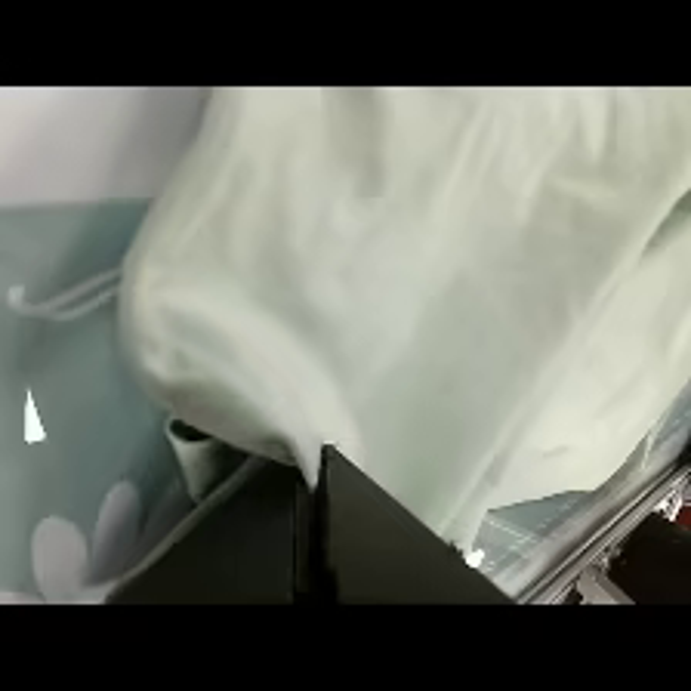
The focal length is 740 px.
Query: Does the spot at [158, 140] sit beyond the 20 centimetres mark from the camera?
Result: No
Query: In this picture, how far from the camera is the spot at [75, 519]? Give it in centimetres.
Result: About 19.3 centimetres.
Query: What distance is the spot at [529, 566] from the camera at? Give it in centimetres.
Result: 52.9 centimetres.
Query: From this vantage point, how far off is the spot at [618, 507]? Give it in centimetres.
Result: It's about 65.1 centimetres away.
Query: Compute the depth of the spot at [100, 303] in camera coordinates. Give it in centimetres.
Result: 17.0 centimetres.
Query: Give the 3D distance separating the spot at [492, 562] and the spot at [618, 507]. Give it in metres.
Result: Straight line: 0.247 metres.
